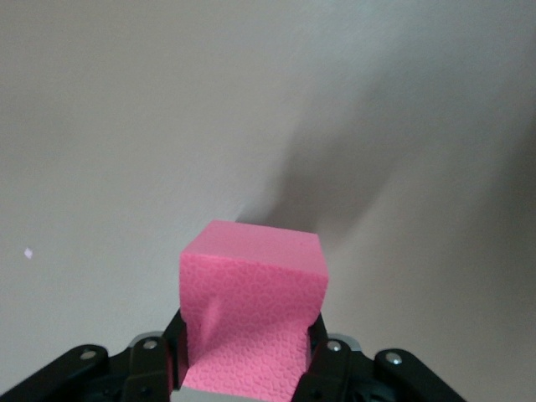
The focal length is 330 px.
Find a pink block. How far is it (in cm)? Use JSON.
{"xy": [254, 280], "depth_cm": 12.6}
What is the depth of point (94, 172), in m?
0.295
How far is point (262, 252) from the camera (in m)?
0.137
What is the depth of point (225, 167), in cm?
28.3
